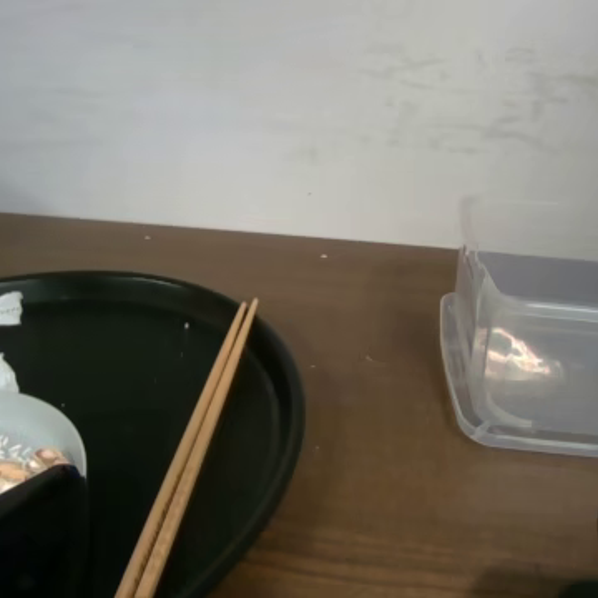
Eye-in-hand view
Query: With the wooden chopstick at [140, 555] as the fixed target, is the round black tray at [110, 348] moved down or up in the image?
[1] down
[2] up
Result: 1
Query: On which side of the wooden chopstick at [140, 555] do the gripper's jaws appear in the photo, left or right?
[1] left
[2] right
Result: 2
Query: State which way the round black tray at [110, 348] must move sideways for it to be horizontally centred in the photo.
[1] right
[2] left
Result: 1
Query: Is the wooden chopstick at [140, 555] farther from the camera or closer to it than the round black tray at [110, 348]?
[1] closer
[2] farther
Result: 1
